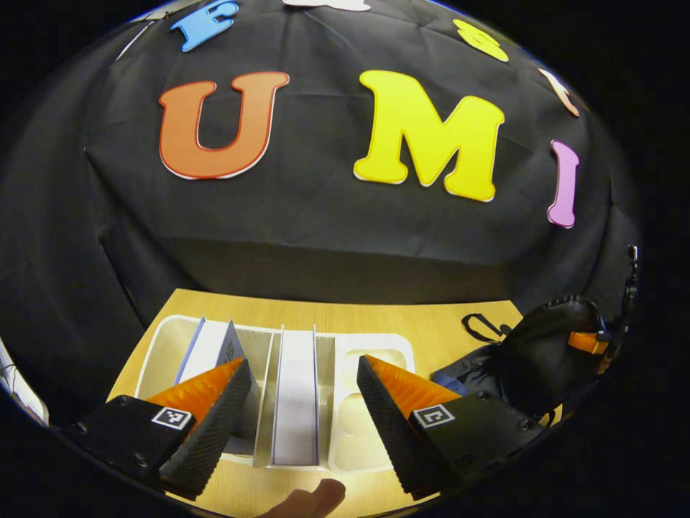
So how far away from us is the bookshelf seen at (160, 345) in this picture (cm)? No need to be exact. 23 cm or so.
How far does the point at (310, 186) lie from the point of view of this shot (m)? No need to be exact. 0.45 m or so.
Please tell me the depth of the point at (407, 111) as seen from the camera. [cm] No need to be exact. I'd estimate 38 cm.
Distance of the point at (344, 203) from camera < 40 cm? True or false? False
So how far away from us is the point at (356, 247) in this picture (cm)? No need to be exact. It's 54 cm away.
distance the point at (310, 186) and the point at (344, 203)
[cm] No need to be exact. Best guess: 8 cm.
